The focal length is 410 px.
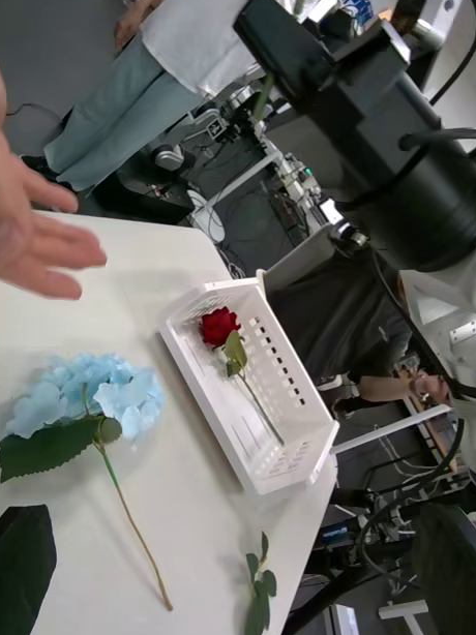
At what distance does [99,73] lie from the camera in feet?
9.285

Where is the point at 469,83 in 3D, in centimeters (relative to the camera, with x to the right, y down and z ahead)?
(239.4, -243.2, 416.1)

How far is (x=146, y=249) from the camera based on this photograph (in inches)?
31.66

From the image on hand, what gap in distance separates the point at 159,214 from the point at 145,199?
21.5 centimetres

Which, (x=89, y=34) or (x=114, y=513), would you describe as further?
(x=89, y=34)

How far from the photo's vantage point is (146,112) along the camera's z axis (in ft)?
5.141

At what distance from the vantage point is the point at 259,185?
3948 mm

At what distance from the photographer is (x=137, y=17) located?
1.410 metres

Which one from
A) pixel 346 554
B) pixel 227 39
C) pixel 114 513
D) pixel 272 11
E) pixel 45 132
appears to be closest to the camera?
pixel 272 11

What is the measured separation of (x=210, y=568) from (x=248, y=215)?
3393 millimetres

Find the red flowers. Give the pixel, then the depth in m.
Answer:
(219, 326), 0.759 m

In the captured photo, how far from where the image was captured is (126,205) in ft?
7.034

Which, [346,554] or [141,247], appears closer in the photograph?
[141,247]

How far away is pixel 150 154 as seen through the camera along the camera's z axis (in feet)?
7.496

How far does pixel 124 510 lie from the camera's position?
1.571 ft

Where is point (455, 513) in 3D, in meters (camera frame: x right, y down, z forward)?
(0.051, 0.046, 0.095)

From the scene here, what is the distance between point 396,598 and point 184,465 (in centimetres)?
285.6

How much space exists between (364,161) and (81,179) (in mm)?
1808
